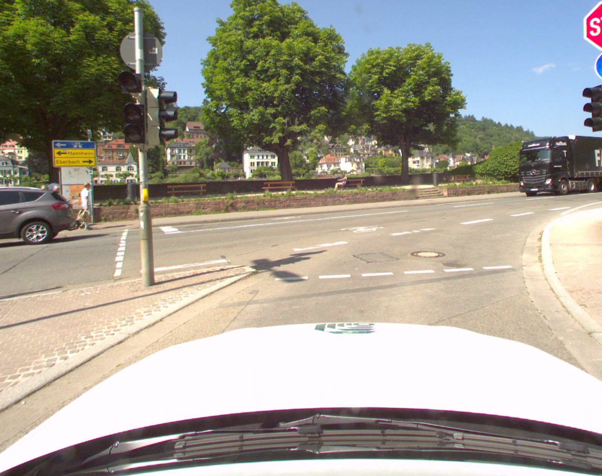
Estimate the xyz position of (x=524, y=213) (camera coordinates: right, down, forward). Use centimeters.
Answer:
(858, -91, 1331)

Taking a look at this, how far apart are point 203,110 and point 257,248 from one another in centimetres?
2271

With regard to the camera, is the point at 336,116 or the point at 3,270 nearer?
the point at 3,270

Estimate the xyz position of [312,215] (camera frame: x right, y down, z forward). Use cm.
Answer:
(62, -110, 1766)

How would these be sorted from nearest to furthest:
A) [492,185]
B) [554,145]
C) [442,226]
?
[442,226], [554,145], [492,185]

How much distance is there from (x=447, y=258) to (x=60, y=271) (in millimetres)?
7254

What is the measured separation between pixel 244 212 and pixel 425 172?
22522 millimetres

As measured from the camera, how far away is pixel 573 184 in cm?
2280

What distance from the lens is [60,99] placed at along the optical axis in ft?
58.2

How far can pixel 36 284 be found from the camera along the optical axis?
21.8 feet

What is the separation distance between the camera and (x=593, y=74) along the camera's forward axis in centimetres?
593

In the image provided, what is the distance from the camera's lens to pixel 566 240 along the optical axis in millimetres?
7105

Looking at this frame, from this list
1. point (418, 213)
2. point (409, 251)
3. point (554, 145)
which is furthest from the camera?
point (554, 145)

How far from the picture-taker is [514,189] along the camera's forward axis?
1139 inches

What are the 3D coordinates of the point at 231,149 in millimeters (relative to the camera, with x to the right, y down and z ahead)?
(-5692, -7282, 30804)

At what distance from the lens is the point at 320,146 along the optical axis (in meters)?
25.1

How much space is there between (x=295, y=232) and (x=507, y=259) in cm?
614

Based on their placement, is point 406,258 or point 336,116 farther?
point 336,116

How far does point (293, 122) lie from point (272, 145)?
3173 mm

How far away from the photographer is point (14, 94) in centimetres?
1708

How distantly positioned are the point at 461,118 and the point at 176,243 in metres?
27.2

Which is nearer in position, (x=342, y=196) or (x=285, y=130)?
(x=342, y=196)

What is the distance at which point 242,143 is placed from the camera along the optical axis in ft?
96.2
